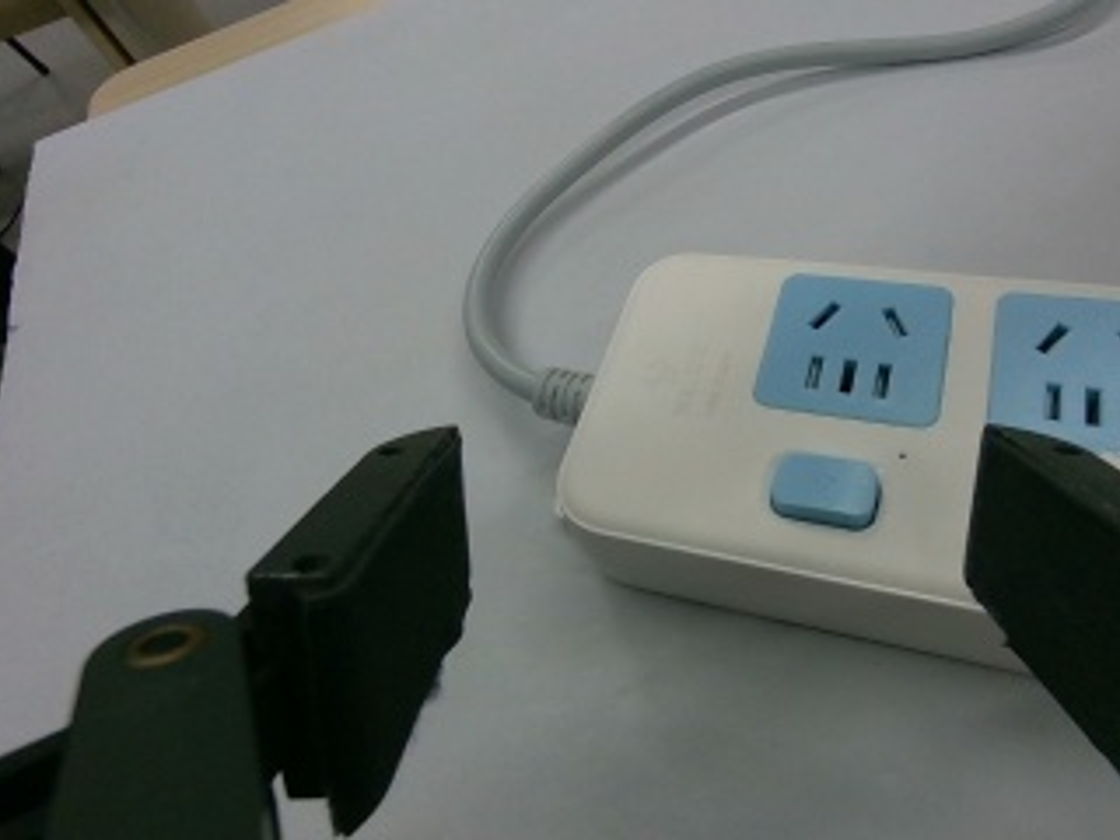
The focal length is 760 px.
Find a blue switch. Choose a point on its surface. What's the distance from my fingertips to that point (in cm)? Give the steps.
Where the fingertips would meet: at (722, 470), depth: about 11.4 cm
Blue switch: at (824, 488), depth: about 13.1 cm
Ahead = object depth - fingertip depth = 13.1 - 11.4 = 1.7 cm
Right of the fingertips: about 1.9 cm
Down from the fingertips: about 0.4 cm
Total distance = sqrt(ahead^2 + right^2 + down^2) = sqrt(1.7^2 + 1.9^2 + 0.4^2) = 2.6 cm
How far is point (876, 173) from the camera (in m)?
0.217
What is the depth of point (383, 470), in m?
0.085
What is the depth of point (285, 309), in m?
0.235
